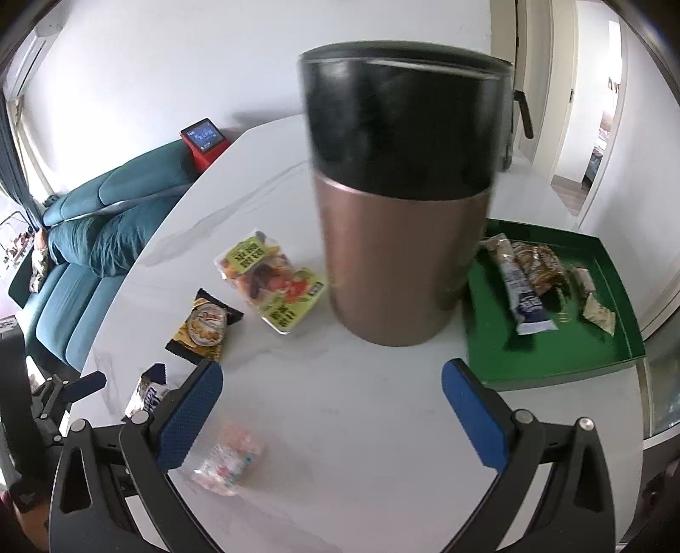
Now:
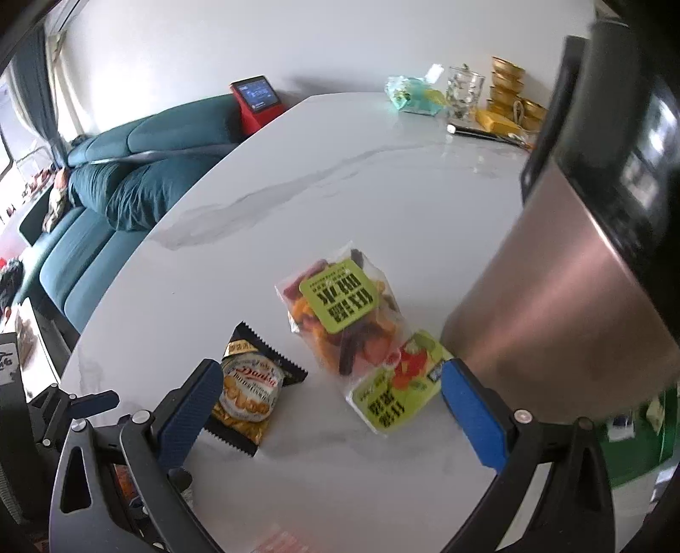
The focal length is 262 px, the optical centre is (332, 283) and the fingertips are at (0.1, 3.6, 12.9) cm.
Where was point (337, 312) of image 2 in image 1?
[245, 263]
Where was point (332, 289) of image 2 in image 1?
[243, 253]
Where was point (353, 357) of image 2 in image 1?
[258, 288]
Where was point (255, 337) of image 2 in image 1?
[209, 296]
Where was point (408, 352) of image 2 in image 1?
[294, 281]
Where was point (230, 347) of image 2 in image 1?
[194, 303]
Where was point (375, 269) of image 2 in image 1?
[269, 239]
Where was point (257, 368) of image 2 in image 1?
[210, 311]
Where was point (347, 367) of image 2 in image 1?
[255, 294]
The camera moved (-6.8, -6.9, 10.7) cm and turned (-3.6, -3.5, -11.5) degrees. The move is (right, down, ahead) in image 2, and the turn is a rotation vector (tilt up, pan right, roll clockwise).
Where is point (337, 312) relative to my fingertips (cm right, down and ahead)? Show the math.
Same point in image 1: (245, 263)
Lens distortion: small
Corrected for the turn = (245, 263) rotated by (3.6, 3.5, 11.5) degrees = (269, 232)
Parallax in y = 232 - 312 = -80 px
Pixels from centre = 232 - 283 = -51 px
Depth = (focal length × move down - pixels from centre × move ahead) / parallax = (262 × (-6.9) - (-51) × 10.7) / (-80) = (-1807.8 - (-545.7)) / (-80) = -1262.1 / (-80) = 15.8 cm
Right of the camera = (x - centre x) × depth / focal length = (337 - 332) × 15.8 / 262 = 0.3 cm
Down from the camera = (y - centre y) × depth / focal length = (312 - 283) × 15.8 / 262 = 1.7 cm
Offset = (right, down, depth) - fingertips = (0.3, 1.7, 15.8) - (0.1, 3.6, 12.9) = (0.2, -1.9, 2.9) cm
Between the fingers? no
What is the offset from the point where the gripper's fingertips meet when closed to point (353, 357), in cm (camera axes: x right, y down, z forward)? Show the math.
Same point in image 1: (258, 288)
Lens distortion: small
Corrected for the turn = (258, 288) rotated by (3.6, 3.5, 11.5) degrees = (277, 259)
Parallax in y = 259 - 357 = -98 px
Pixels from centre = 259 - 283 = -24 px
Depth = (focal length × move down - pixels from centre × move ahead) / parallax = (262 × (-6.9) - (-24) × 10.7) / (-98) = (-1807.8 - (-256.8)) / (-98) = -1551 / (-98) = 15.8 cm
Right of the camera = (x - centre x) × depth / focal length = (353 - 332) × 15.8 / 262 = 1.3 cm
Down from the camera = (y - centre y) × depth / focal length = (357 - 283) × 15.8 / 262 = 4.5 cm
Offset = (right, down, depth) - fingertips = (1.3, 4.5, 15.8) - (0.1, 3.6, 12.9) = (1.2, 0.9, 2.9) cm
Between the fingers? no
